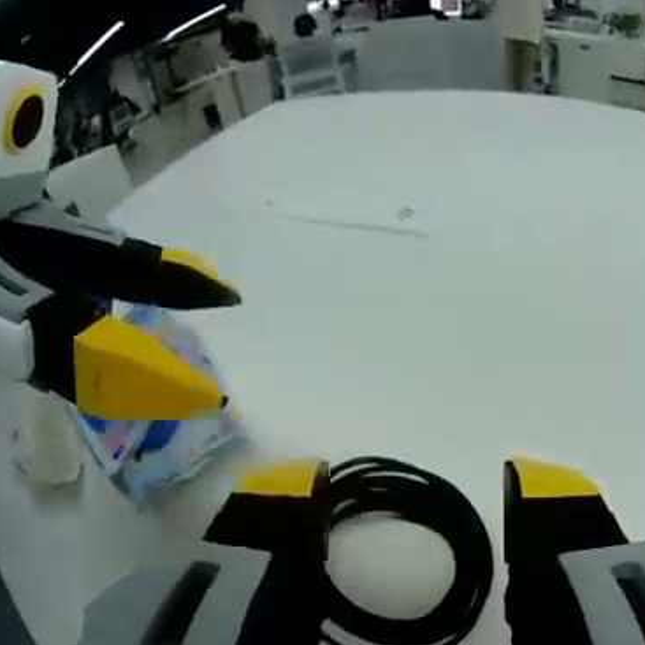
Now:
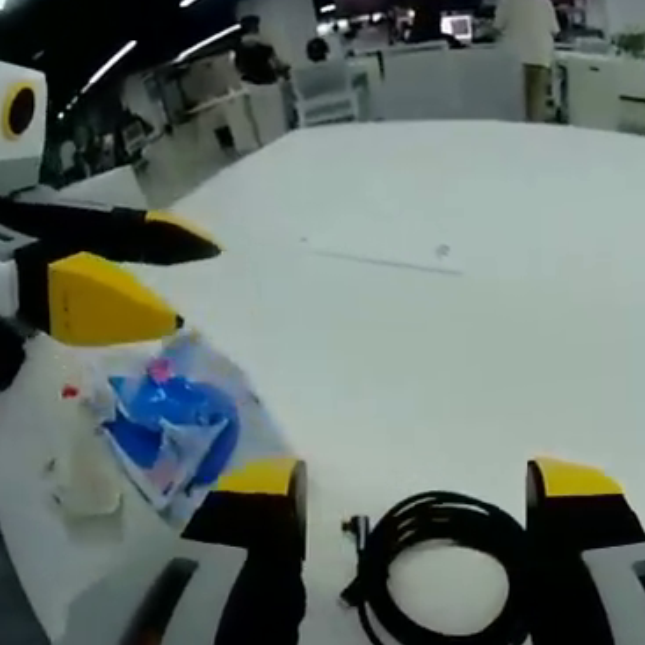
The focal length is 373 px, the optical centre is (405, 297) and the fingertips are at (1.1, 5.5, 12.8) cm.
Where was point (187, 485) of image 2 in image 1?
[137, 450]
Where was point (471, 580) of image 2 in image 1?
[413, 557]
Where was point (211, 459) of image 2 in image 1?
[160, 424]
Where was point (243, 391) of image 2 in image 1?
[198, 355]
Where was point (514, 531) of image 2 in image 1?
[459, 506]
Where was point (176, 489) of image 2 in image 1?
[127, 453]
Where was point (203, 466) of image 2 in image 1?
[152, 431]
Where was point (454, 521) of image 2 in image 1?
[393, 491]
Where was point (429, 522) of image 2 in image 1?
[367, 492]
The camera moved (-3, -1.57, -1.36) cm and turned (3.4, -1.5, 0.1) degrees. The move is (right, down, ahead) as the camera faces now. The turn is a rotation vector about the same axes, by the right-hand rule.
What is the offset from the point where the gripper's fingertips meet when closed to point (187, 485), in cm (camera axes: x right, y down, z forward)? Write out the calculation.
In image 1: (137, 450)
Lens distortion: too large to triangulate
Depth by eye ≈ 22.3 cm
Right of the camera ≈ -16.8 cm
Down from the camera ≈ 14.4 cm
Offset = (right, down, depth) - fingertips = (-16.8, 14.4, 22.3) - (1.1, 5.5, 12.8) = (-17.9, 8.9, 9.5) cm
Is that point where the fingertips would close? no
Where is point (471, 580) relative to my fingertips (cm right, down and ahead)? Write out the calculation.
In image 1: (413, 557)
Lens distortion: too large to triangulate
Depth by eye ≈ 17.0 cm
Right of the camera ≈ 3.9 cm
Down from the camera ≈ 16.6 cm
Offset = (right, down, depth) - fingertips = (3.9, 16.6, 17.0) - (1.1, 5.5, 12.8) = (2.8, 11.1, 4.2) cm
Is that point where the fingertips would close? no
